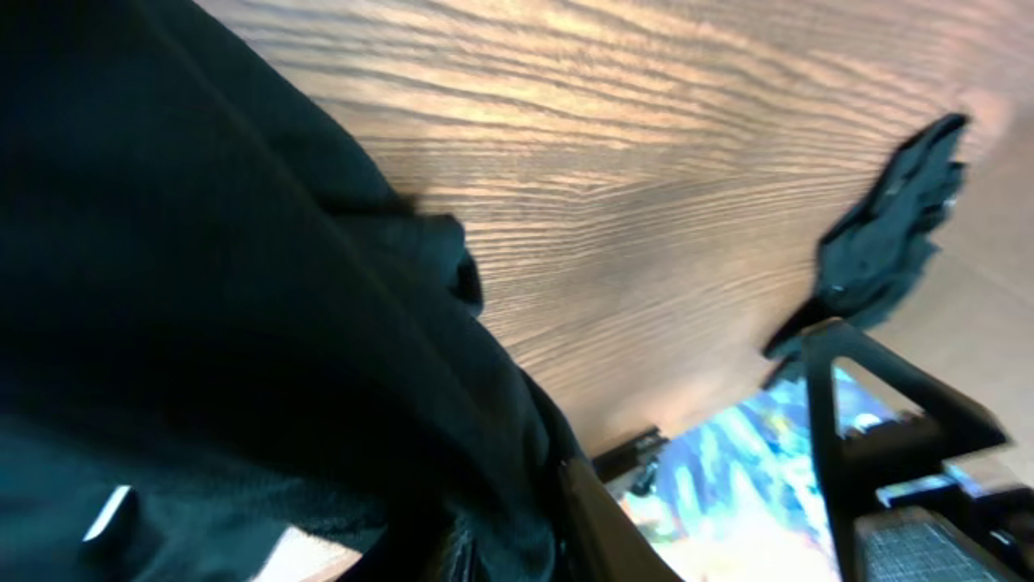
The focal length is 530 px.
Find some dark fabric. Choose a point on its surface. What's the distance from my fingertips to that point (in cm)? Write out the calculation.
Where the fingertips would meet: pixel (513, 478), depth ≈ 9.5 cm
Dark fabric: pixel (878, 249), depth ≈ 49.9 cm
Forward = object depth - fingertip depth = 49.9 - 9.5 = 40.4 cm
Right of the fingertips ≈ 34.6 cm
Down from the fingertips ≈ -7.5 cm
Total distance = √(forward² + right² + down²) = √(40.4² + 34.6² + (-7.5)²) = 53.7 cm
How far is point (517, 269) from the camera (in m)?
0.244
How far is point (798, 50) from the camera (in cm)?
26.0
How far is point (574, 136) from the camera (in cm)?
21.0
